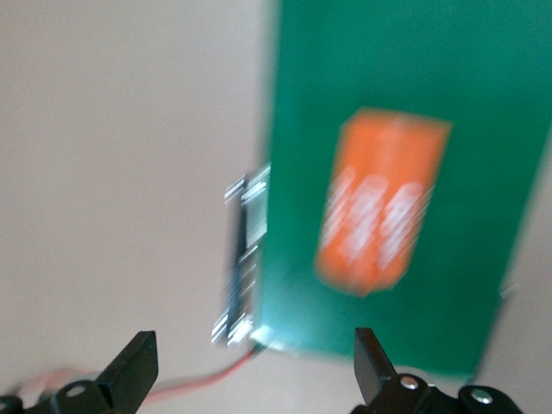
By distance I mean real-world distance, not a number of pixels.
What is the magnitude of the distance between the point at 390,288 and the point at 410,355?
54mm

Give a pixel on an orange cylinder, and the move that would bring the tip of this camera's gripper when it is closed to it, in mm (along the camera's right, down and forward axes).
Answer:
(379, 203), offset (67, -66, 26)

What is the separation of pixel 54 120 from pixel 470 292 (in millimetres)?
351

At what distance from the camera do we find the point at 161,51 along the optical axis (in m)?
0.256

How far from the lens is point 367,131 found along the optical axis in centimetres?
18.0

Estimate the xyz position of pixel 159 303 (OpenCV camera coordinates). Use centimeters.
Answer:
(-12.1, 9.3, 33.7)

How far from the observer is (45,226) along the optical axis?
33.4 cm

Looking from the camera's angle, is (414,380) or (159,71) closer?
(414,380)

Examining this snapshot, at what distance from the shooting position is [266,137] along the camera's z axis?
0.638 ft

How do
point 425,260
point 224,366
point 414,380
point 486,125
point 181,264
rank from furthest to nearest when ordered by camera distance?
point 224,366
point 181,264
point 425,260
point 486,125
point 414,380

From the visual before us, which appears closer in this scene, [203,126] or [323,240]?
[323,240]

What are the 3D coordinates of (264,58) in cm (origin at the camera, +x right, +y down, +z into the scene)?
(-1.0, -11.2, 24.3)

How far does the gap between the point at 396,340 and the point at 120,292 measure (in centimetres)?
27.1

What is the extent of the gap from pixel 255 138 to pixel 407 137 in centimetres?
12.4

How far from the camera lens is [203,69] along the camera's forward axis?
255mm

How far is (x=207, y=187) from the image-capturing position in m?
0.285

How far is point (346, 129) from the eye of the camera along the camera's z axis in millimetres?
182

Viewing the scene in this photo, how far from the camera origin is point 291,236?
0.210 metres
